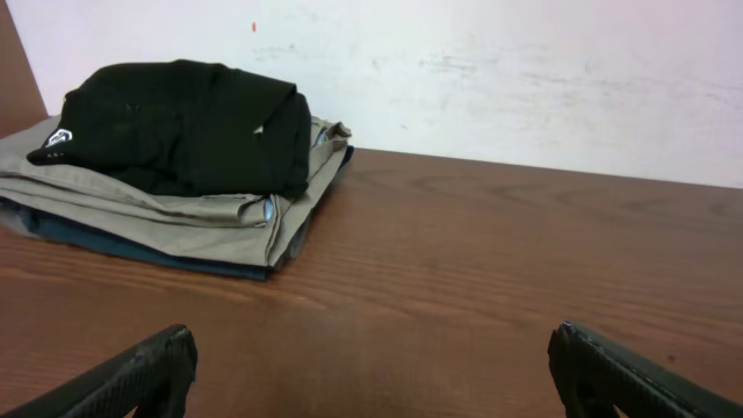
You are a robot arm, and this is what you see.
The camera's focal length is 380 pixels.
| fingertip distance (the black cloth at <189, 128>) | 32.9 centimeters |
